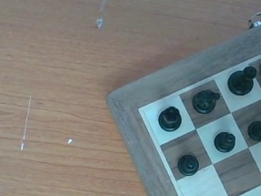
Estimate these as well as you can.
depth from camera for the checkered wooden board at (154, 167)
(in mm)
roughly 267 mm
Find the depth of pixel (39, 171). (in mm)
roughly 295 mm
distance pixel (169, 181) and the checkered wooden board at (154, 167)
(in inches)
roughly 0.6 in
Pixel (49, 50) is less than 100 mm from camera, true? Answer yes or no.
no
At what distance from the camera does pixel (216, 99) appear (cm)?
roughly 27.7 cm
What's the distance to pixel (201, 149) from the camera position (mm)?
roughly 268 mm
